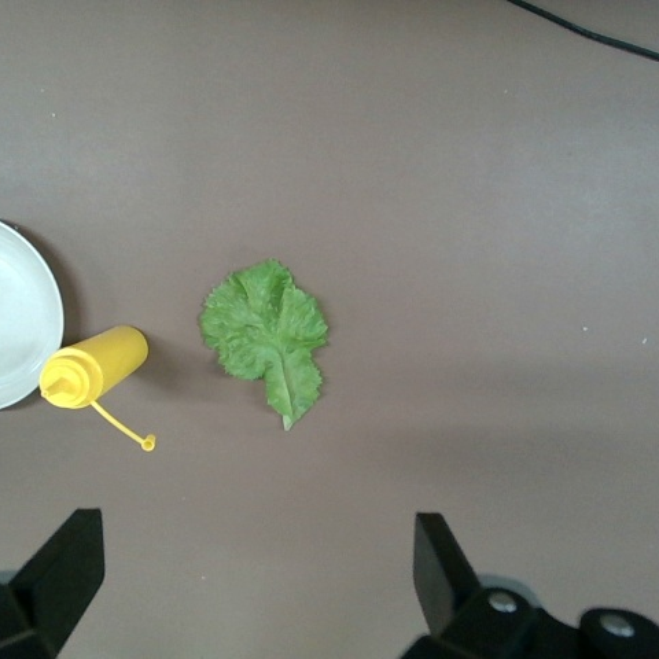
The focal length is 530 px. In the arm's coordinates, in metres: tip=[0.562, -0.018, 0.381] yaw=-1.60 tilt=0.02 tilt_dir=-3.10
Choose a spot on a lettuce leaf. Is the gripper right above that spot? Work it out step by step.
Lettuce leaf: at (262, 326)
Where the gripper would land: (283, 343)
Gap right in the image ≈ -0.021 m
Gap up in the image ≈ 0.017 m
Image right, in the arm's axes = (cos(yaw), sin(yaw)) = (cos(-1.60), sin(-1.60)) = (-0.029, -1.000)
Image up, in the arm's axes = (-sin(yaw), cos(yaw)) = (1.000, -0.029)
Move = gap right × image right + gap up × image up = -0.021 × (-0.029, -1.000) + 0.017 × (1.000, -0.029) = (0.018, 0.021) m
Target = tip + move = (0.562, -0.018) + (0.018, 0.021) = (0.580, 0.003) m
Length of the move = √(0.018² + 0.021²) = 0.028 m
Lined up (within 0.02 m)? 0.028 ≥ 0.02, so no
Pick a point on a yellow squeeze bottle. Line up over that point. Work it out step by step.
Yellow squeeze bottle: at (85, 370)
Where the gripper would land: (283, 343)
Gap right in the image ≈ -0.145 m
Gap up in the image ≈ 0.002 m
Image right, in the arm's axes = (cos(yaw), sin(yaw)) = (cos(-1.60), sin(-1.60)) = (-0.029, -1.000)
Image up, in the arm's axes = (-sin(yaw), cos(yaw)) = (1.000, -0.029)
Move = gap right × image right + gap up × image up = -0.145 × (-0.029, -1.000) + 0.002 × (1.000, -0.029) = (0.006, 0.145) m
Target = tip + move = (0.562, -0.018) + (0.006, 0.145) = (0.568, 0.127) m
Length of the move = √(0.006² + 0.145²) = 0.145 m
Lined up to begin with (within 0.02 m)? 0.145 ≥ 0.02, so no
